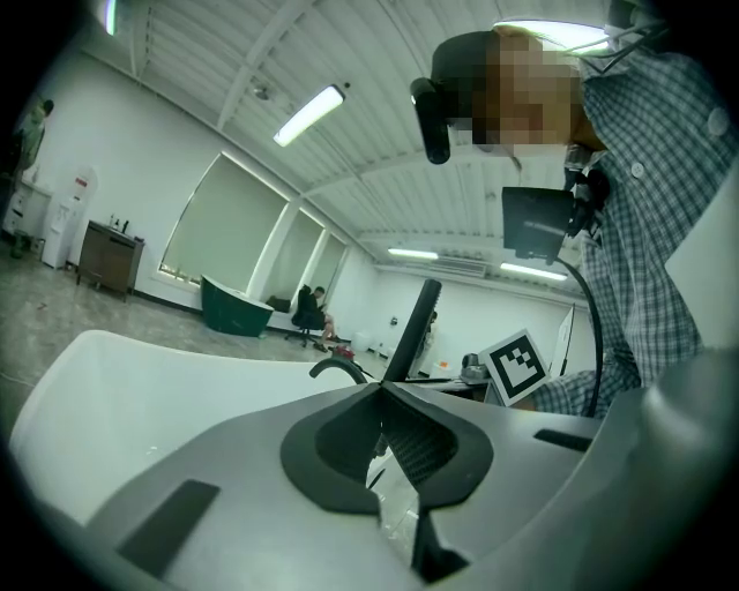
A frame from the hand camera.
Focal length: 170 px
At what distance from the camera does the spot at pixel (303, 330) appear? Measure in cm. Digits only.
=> 358
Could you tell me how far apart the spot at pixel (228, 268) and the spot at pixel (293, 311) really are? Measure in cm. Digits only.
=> 162
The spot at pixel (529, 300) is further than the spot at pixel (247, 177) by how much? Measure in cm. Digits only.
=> 89
